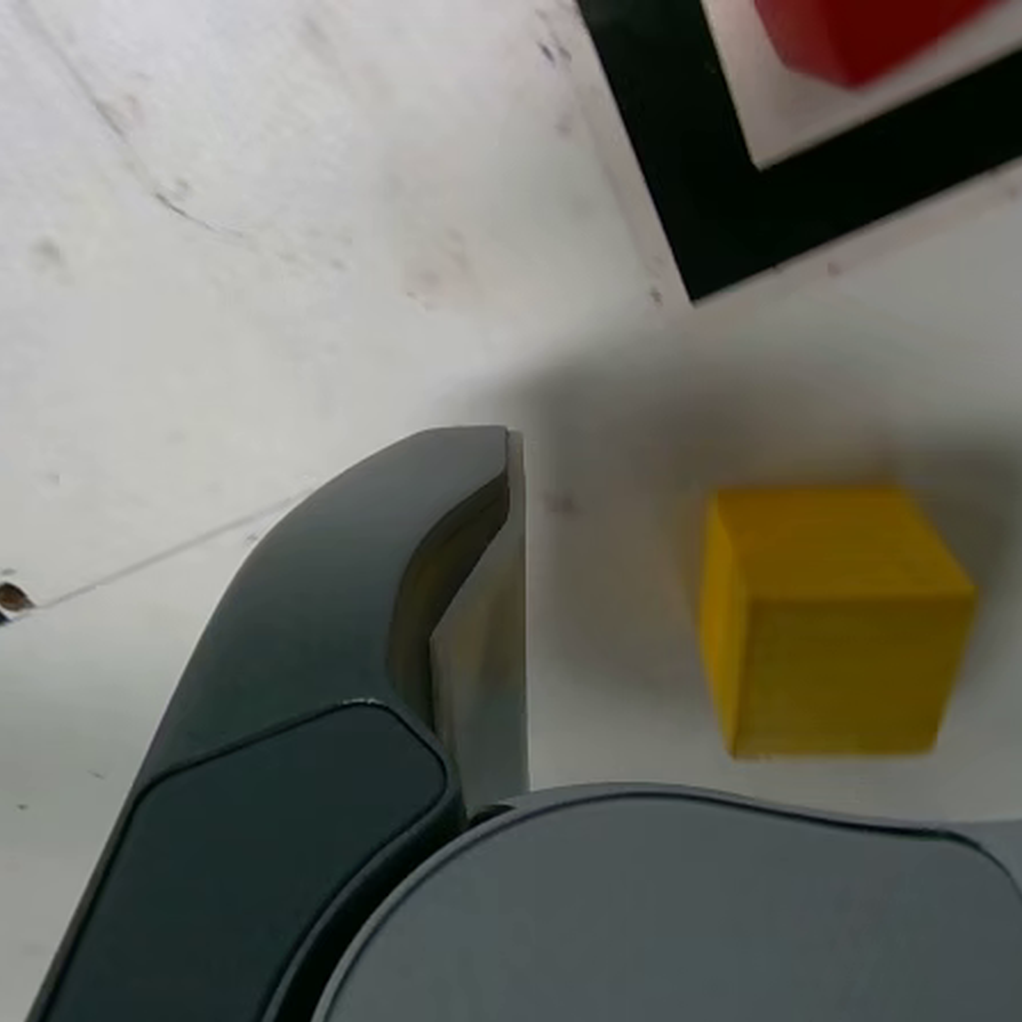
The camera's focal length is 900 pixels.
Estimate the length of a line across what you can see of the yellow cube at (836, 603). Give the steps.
Real span ≈ 5.4 cm
Opposite edges: (836, 485), (836, 755)
Apparent span = 755 − 485 = 270 px
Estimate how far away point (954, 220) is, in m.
0.156
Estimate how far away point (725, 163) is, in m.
0.152
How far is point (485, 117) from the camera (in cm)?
14.9
